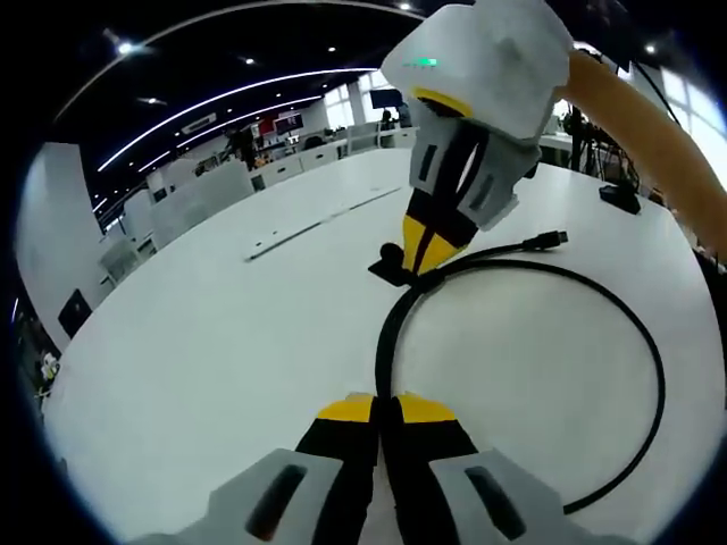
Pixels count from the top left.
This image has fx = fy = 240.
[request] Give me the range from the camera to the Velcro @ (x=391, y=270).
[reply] Approximately 0.220 meters.
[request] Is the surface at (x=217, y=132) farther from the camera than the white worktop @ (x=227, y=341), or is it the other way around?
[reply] The more distant is the surface at (x=217, y=132).
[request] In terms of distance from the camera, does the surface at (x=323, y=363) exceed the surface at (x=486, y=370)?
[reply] Yes.
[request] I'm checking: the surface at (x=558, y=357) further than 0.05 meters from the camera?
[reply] Yes.
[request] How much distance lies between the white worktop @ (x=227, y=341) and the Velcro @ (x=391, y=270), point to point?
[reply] I get 0.167 meters.
